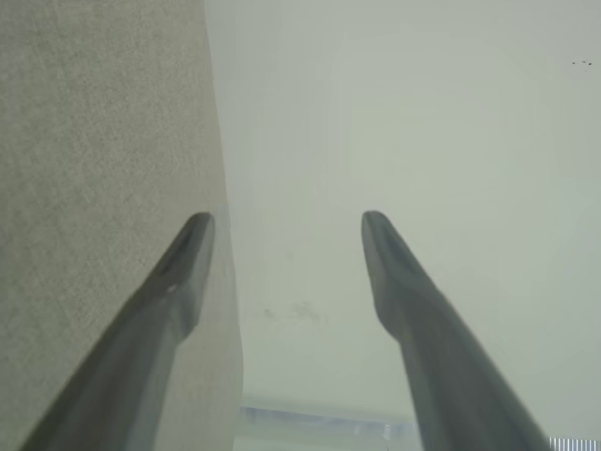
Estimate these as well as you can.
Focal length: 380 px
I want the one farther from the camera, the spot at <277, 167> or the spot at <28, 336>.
The spot at <277, 167>
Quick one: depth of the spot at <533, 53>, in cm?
About 53.5 centimetres
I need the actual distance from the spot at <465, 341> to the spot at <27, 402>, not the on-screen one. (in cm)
About 18.1 centimetres
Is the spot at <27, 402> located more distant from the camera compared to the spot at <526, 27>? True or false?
False
